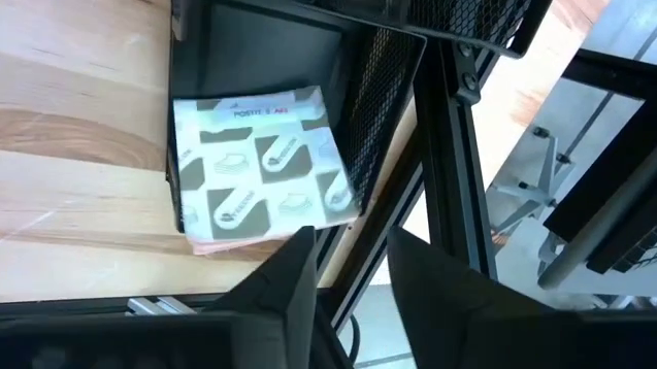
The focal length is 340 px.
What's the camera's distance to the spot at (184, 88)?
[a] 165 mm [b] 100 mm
a

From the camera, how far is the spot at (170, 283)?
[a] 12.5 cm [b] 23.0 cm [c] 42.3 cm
b

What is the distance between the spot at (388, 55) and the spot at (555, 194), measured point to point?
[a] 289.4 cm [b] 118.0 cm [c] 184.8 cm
c

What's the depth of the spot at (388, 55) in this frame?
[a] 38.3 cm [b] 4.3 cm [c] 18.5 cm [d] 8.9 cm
c

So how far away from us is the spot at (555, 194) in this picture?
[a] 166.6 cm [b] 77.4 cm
a

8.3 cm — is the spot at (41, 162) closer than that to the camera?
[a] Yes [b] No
b

